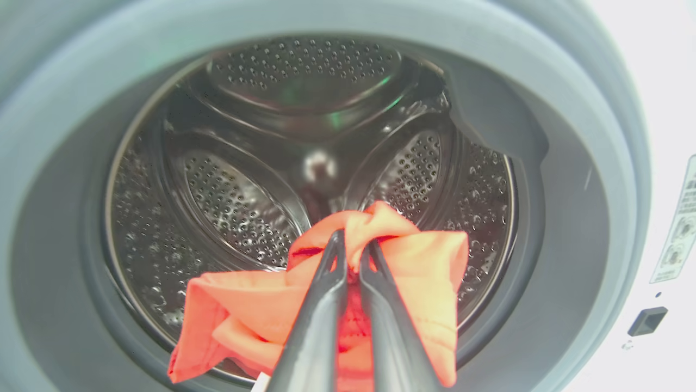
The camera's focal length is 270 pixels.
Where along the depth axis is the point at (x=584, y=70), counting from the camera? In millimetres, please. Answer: Roughly 68mm from the viewpoint.
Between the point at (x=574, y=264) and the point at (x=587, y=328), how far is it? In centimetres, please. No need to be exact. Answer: approx 3cm
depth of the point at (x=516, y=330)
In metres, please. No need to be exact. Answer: 0.15m, roughly.
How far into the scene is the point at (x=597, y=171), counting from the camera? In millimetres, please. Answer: 83mm, roughly.
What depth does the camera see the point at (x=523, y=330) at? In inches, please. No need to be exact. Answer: That's 6in.
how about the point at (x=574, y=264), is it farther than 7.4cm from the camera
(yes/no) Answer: Yes.
